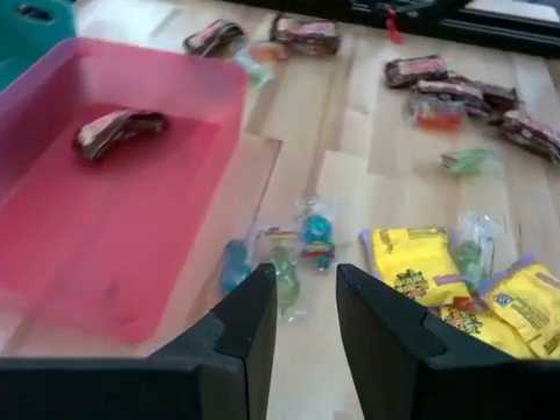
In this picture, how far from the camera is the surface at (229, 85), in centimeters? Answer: 36.2cm
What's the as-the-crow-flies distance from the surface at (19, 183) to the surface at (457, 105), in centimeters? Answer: 44.0cm
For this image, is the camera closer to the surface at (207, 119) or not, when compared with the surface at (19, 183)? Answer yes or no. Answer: no
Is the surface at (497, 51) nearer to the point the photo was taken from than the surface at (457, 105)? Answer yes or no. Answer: no
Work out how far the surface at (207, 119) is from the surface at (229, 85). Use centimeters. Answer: 5.0cm
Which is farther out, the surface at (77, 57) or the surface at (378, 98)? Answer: the surface at (378, 98)
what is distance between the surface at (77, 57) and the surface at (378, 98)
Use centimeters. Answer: 32.5cm
